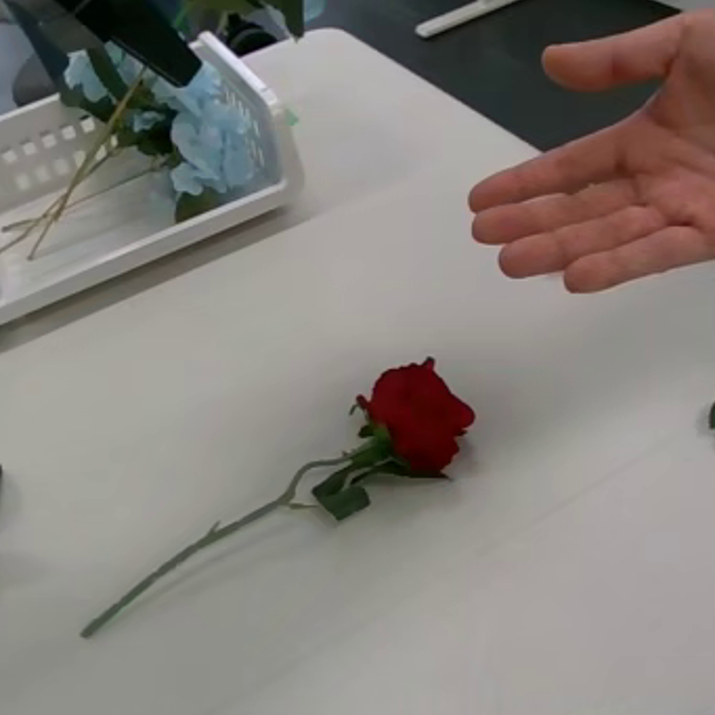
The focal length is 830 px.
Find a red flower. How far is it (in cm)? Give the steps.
Position in the image: (422, 422)
Edges: (387, 371), (453, 458)
Size in pixels = √((453 - 387)² + (458 - 371)²) = 109 px
True size ≈ 7.9 cm
Depth = focal length × true size / size in pixels = 830 × 7.9 / 109 = 60.2 cm
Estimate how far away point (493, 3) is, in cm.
287.5
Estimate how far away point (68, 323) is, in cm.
82.7
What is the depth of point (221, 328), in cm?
77.7
